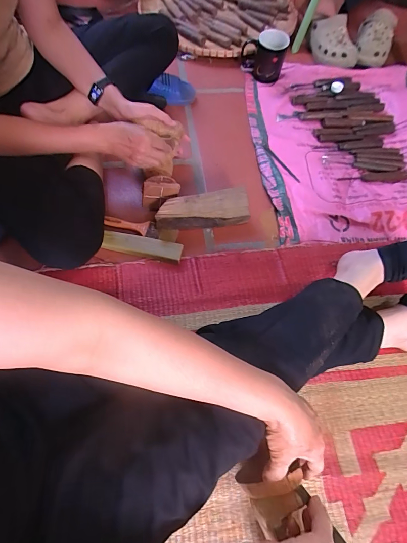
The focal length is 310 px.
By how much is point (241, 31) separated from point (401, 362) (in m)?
0.99

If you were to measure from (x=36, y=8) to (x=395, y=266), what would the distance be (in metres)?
0.80

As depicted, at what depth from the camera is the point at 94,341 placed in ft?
0.84

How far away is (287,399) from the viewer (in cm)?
32.8

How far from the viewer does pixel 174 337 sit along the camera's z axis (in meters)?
0.29

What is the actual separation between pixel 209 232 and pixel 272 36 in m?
0.52

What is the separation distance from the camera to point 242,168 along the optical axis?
2.448 ft

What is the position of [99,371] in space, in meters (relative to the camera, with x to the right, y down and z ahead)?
(-0.099, 0.095, 0.285)

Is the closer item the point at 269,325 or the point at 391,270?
the point at 269,325

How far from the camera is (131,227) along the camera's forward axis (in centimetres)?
63.9

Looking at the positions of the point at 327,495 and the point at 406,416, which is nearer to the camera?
the point at 327,495

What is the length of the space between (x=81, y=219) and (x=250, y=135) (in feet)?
1.50

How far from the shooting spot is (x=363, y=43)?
2.906 ft

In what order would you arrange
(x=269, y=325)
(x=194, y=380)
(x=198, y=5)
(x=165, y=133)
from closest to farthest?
(x=194, y=380) → (x=269, y=325) → (x=165, y=133) → (x=198, y=5)

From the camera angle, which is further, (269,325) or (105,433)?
(269,325)

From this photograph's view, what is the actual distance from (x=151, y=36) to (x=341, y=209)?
551 millimetres

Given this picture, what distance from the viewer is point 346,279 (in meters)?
0.53

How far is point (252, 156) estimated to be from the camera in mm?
757

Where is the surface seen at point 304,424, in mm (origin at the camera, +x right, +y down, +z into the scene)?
(109, 165, 334)

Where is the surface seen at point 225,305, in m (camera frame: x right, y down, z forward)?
(0.042, 0.067, 0.595)

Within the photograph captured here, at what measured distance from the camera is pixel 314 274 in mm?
630

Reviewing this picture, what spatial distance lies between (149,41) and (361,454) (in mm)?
886

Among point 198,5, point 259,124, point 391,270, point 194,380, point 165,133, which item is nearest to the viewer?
point 194,380
